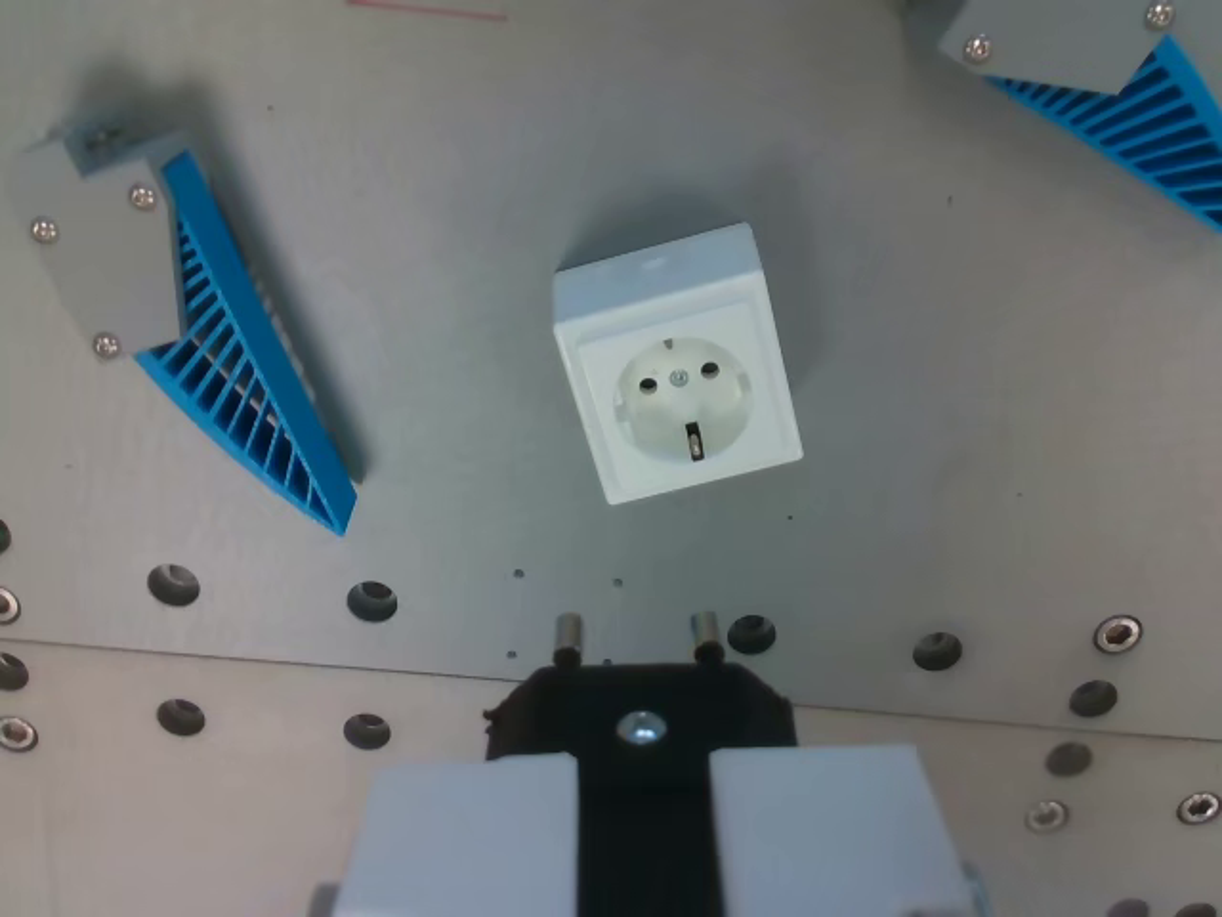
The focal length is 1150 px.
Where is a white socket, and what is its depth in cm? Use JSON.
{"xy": [669, 342], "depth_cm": 32.4}
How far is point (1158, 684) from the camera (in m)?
0.442
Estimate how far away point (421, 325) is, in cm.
37.1
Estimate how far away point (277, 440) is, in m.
0.360
